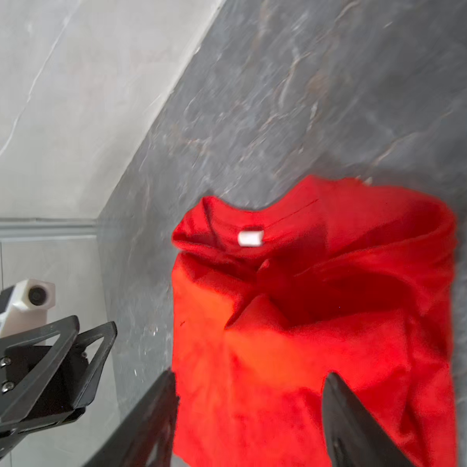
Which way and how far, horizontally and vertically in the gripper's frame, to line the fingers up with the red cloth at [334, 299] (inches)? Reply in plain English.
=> To center the red cloth at [334, 299] on the tool axis, the gripper moves 2.1in right and 0.8in down.
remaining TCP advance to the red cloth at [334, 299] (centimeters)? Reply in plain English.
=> The approach depth from the fingertips to the red cloth at [334, 299] is about 6.6cm.
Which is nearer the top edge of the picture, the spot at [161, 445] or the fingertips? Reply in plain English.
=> The fingertips are closer to the top edge than the spot at [161, 445].
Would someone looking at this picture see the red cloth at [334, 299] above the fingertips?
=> Yes.
